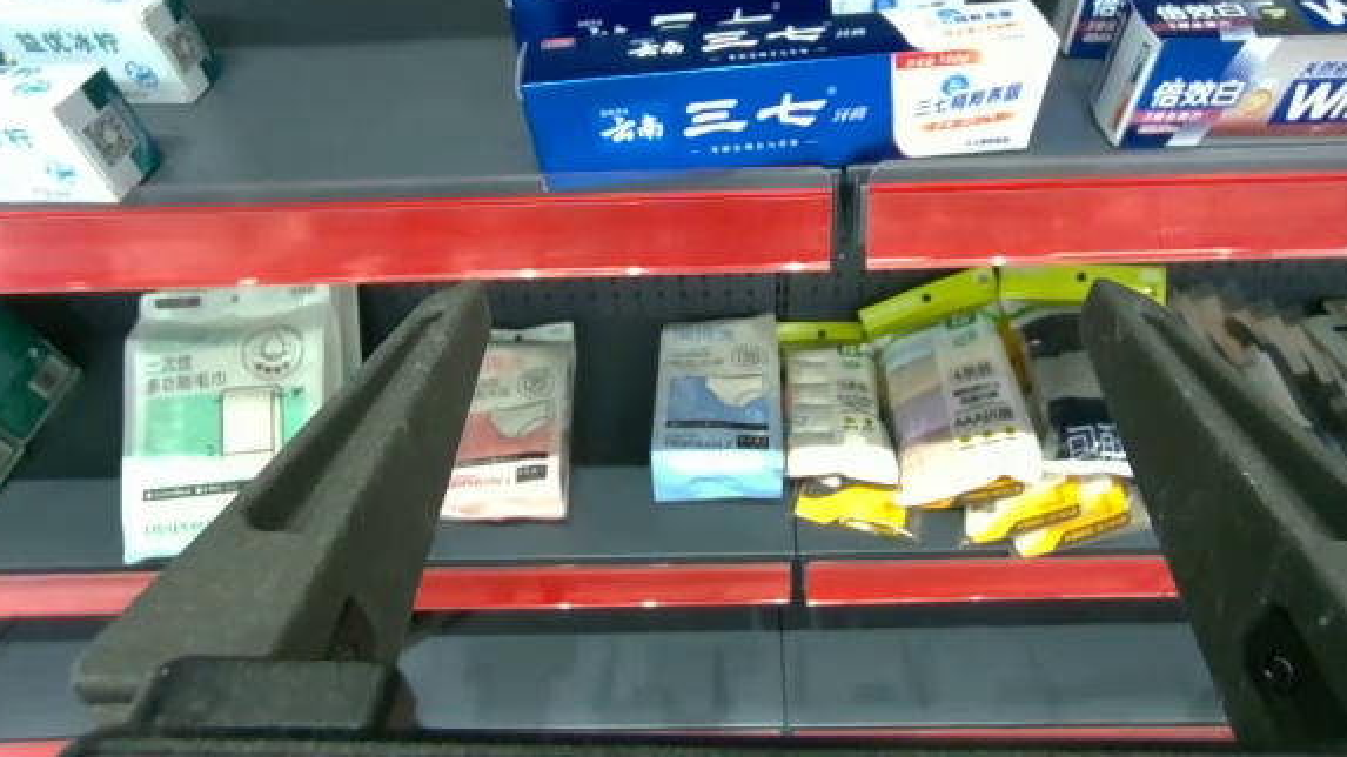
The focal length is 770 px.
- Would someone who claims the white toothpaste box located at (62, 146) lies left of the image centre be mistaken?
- No
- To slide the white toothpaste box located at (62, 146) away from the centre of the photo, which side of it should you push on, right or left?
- Right
